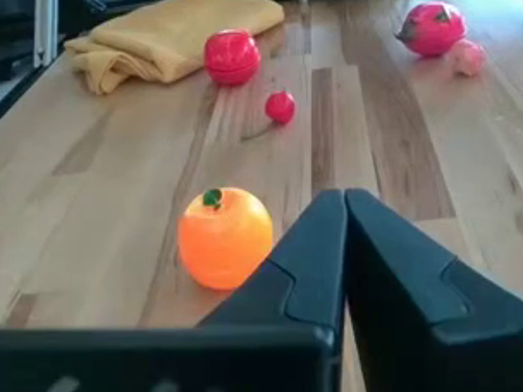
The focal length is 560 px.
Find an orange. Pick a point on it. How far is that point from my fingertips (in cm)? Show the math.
Where the fingertips would meet: pixel (345, 212), depth: about 10.9 cm
Orange: pixel (226, 232), depth: about 29.6 cm
Forward = object depth - fingertip depth = 29.6 - 10.9 = 18.7 cm
Right of the fingertips: about -4.5 cm
Down from the fingertips: about 4.3 cm
Total distance = sqrt(forward^2 + right^2 + down^2) = sqrt(18.7^2 + (-4.5)^2 + 4.3^2) = 19.7 cm
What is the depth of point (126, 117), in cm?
51.5
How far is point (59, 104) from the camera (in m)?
0.566
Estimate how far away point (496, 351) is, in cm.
4.3
